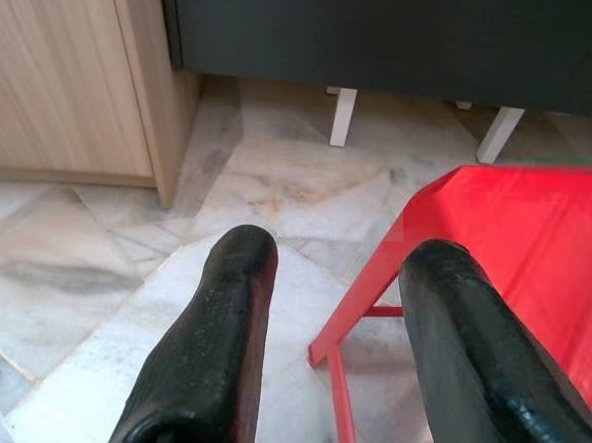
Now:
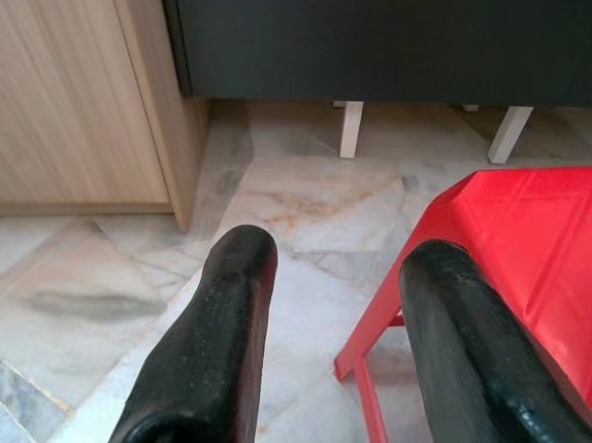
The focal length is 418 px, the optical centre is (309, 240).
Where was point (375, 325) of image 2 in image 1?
[351, 314]
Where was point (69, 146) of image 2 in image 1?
[51, 111]
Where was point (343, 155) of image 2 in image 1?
[333, 142]
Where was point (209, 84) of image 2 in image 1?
[201, 59]
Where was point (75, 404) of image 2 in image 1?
[42, 375]
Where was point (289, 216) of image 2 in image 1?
[274, 200]
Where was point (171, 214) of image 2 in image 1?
[154, 189]
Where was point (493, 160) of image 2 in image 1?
[482, 159]
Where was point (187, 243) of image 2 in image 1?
[168, 220]
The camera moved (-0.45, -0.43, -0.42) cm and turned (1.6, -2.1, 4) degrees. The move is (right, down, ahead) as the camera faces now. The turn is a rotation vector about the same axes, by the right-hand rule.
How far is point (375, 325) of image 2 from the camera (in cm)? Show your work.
In image 1: (351, 314)
Lens distortion: small
Corrected for the turn = (351, 314) rotated by (-1.6, 2.1, -4) degrees = (372, 323)
Parallax in x = 372 - 375 = -3 px, too small to triangulate
Depth ~ 52.5 cm
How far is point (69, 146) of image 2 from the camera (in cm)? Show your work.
In image 1: (51, 111)
Lens distortion: small
Corrected for the turn = (51, 111) rotated by (-1.6, 2.1, -4) degrees = (66, 144)
Parallax in x = 66 - 69 = -3 px, too small to triangulate
Depth ~ 70.4 cm
